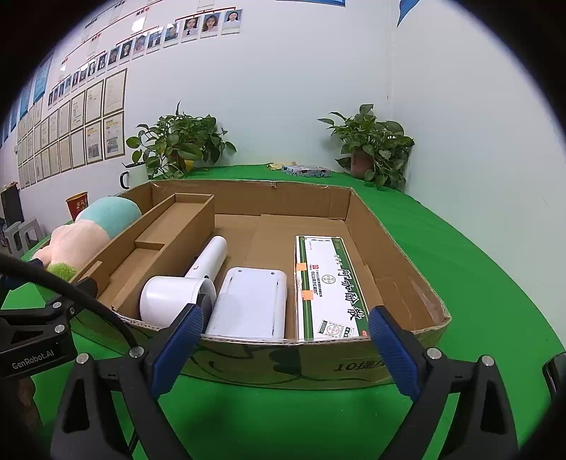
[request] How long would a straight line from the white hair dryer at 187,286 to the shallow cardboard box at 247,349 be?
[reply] I get 70 mm.
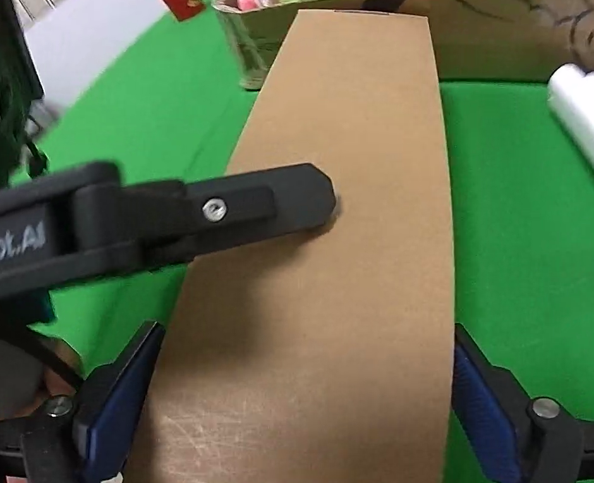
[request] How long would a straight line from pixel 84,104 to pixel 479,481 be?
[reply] I get 577 mm.
